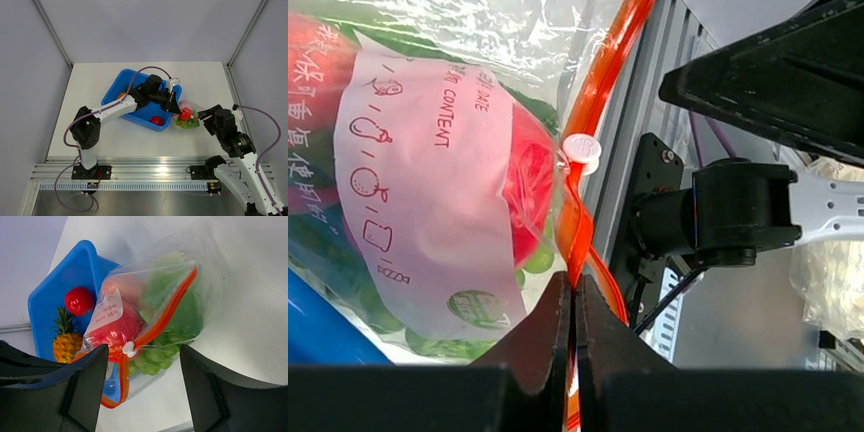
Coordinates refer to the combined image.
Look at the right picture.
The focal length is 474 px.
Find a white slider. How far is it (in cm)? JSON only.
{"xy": [581, 149], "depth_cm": 16.1}
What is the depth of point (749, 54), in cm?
16.3
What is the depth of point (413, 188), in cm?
13.9
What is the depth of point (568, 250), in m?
0.14
